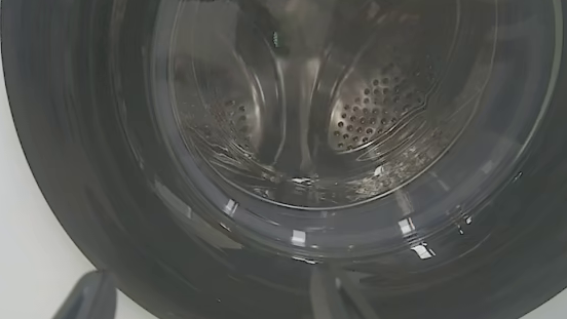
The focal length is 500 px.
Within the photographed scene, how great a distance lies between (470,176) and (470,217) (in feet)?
0.126

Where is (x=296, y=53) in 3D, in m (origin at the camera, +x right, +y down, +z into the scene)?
(0.009, -0.082, 0.421)

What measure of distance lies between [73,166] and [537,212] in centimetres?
36.5

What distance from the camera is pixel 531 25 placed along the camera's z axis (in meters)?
0.401

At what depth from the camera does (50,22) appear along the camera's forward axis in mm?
332

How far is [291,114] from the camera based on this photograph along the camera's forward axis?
0.440 meters

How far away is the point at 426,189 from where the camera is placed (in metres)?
0.470

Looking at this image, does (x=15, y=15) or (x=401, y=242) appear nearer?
(x=15, y=15)

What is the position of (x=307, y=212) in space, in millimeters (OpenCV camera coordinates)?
(21, 50, 468)

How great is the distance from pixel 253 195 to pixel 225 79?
0.105 metres

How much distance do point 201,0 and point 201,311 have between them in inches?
9.94

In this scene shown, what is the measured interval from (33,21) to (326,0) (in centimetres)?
21.1

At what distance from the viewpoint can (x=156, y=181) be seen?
0.403m

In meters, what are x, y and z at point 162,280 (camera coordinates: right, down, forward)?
(-0.102, 0.103, 0.412)

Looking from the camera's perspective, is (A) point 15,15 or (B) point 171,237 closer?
(A) point 15,15

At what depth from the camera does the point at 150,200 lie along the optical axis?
15.69 inches

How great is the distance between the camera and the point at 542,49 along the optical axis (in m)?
0.402

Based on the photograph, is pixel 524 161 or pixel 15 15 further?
pixel 524 161

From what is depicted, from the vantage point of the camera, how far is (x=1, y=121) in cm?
37.7

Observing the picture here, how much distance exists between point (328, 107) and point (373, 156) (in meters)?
0.063

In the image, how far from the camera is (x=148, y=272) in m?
0.407
